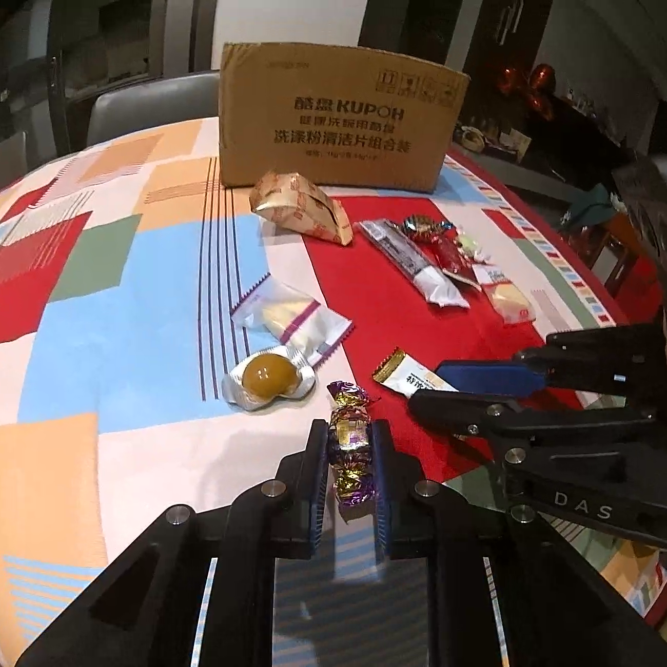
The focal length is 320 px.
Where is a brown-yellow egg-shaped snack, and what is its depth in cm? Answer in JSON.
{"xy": [269, 376], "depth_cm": 14.6}
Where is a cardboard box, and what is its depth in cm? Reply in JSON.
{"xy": [331, 114], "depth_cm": 22.9}
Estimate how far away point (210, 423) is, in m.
0.139
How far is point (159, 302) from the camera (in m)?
0.177
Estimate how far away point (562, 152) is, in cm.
210.9
